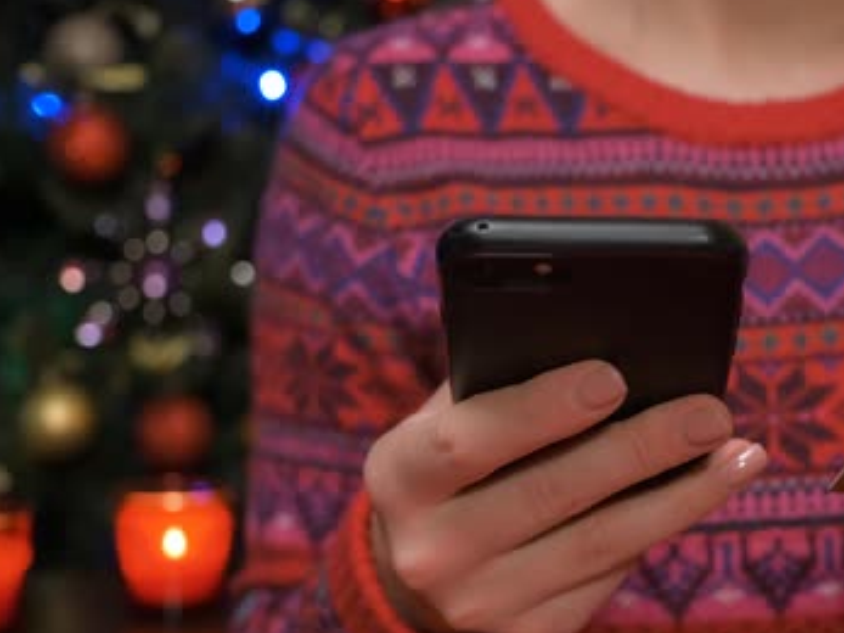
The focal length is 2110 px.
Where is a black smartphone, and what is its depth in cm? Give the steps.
Pixel: (592, 303)
Edges: (441, 298), (740, 307)
Size in the image = √((740 - 441)² + (307 - 298)²) = 299 px
Physical size ≈ 6.7 cm
Depth = focal length × physical size / size in the image = 2110 × 6.7 / 299 = 47.3 cm
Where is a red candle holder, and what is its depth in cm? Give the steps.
Pixel: (173, 541)
Edges: (166, 607), (181, 480)
Size in the image = √((181 - 166)² + (607 - 480)²) = 128 px
Physical size ≈ 6.7 cm
Depth = focal length × physical size / size in the image = 2110 × 6.7 / 128 = 110.4 cm
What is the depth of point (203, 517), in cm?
111.1
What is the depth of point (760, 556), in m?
0.62
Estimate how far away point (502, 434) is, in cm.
47.9
